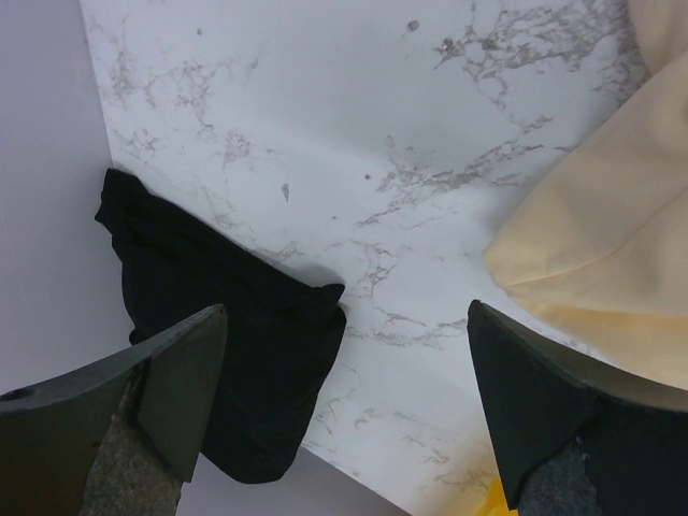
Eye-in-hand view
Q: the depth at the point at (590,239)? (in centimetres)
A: 17.1
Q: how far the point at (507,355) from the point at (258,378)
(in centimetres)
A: 26.5
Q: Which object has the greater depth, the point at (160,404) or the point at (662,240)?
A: point at (662,240)
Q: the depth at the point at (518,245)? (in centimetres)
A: 19.3
